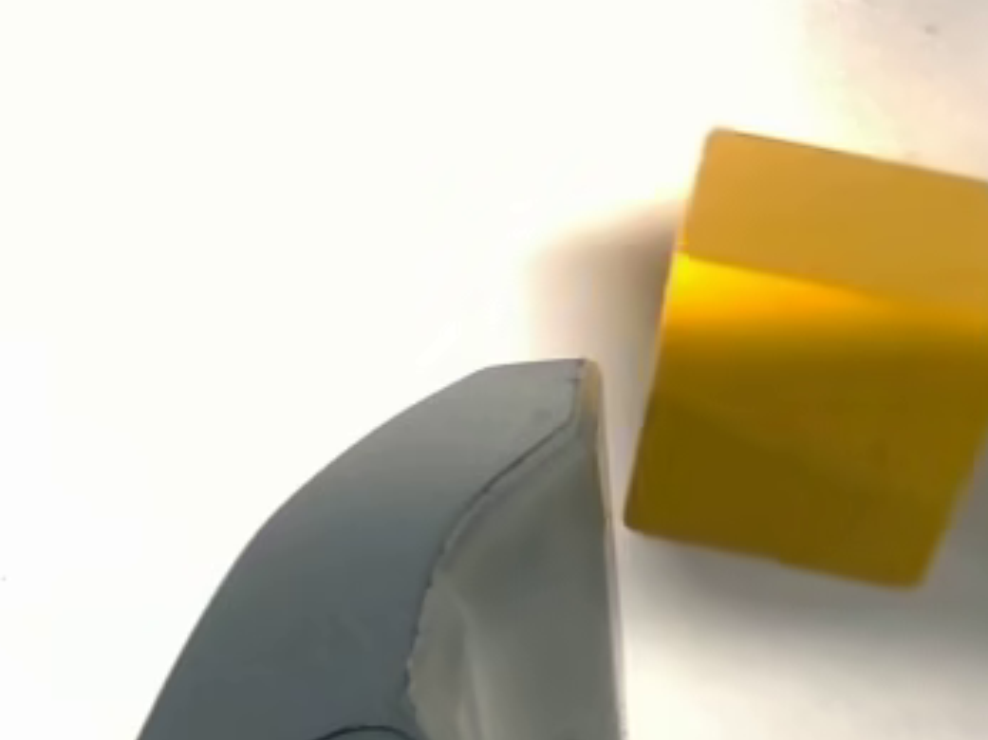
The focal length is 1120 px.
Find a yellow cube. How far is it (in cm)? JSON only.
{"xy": [847, 314], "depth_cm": 12.2}
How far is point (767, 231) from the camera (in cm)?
12.9
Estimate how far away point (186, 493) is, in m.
0.210
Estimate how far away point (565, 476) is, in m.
0.107
